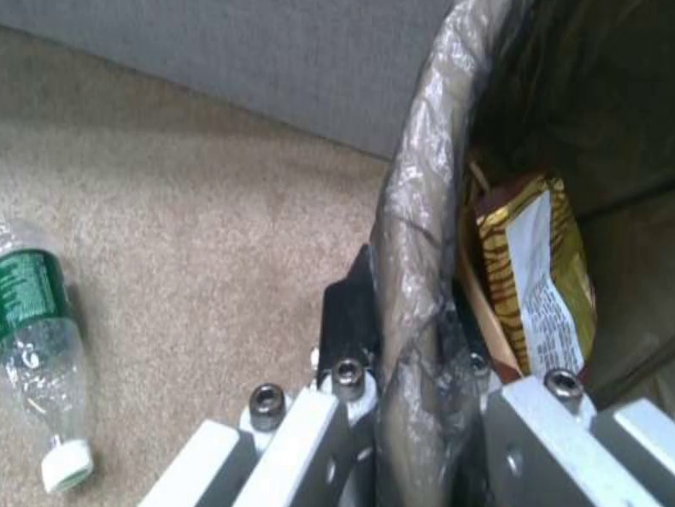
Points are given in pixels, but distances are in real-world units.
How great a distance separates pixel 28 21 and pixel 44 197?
6.67 inches

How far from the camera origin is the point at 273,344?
0.410 meters

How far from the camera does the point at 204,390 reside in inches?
15.33

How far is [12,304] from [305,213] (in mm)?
270

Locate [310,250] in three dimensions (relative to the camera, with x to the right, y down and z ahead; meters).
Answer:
(-0.029, -0.003, 0.455)

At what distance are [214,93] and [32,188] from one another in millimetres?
202

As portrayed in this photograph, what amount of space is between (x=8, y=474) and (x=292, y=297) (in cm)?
26.1

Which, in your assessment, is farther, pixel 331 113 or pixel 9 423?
pixel 331 113

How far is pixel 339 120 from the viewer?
1.548 ft

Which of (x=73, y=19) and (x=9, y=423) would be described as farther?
(x=73, y=19)

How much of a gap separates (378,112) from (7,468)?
0.418 meters

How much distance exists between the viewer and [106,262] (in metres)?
0.425

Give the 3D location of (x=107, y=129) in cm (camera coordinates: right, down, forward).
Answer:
(-26.0, -10.5, 47.9)

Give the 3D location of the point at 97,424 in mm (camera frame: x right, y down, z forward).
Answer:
(-211, 113, 373)

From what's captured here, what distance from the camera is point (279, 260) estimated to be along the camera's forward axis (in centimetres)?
44.7

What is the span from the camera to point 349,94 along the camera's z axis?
445 mm

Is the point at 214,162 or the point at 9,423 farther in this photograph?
the point at 214,162

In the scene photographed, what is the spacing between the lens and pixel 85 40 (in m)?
0.489

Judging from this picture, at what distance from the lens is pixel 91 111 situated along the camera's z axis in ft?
1.588

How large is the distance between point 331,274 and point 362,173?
4.03 inches

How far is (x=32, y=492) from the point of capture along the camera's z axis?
13.72 inches
